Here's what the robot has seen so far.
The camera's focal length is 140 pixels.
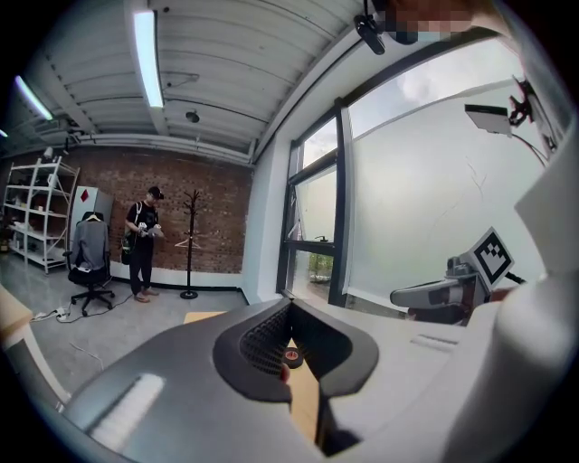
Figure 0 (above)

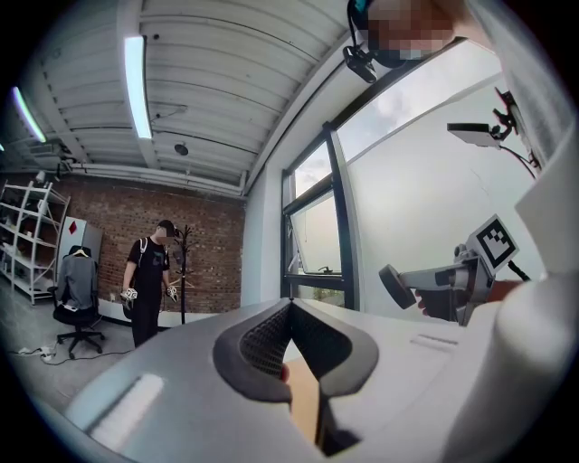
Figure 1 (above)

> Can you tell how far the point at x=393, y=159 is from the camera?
Approximately 0.73 m.
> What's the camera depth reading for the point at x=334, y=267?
Estimated at 1.18 m.
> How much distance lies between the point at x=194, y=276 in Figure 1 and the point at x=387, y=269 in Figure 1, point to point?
Estimated: 2.58 m.
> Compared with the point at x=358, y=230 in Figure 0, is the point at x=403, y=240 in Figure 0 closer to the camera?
Yes.
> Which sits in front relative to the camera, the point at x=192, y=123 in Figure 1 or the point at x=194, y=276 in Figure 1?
Pretty sure it's the point at x=192, y=123 in Figure 1.
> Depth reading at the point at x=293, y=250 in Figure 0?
Around 1.79 m.
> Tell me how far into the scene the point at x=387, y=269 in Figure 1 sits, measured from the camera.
0.18 m from the camera.
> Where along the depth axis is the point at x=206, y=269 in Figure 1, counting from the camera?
2.08 m or so.
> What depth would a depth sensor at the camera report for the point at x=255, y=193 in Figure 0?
It's 2.28 m away.
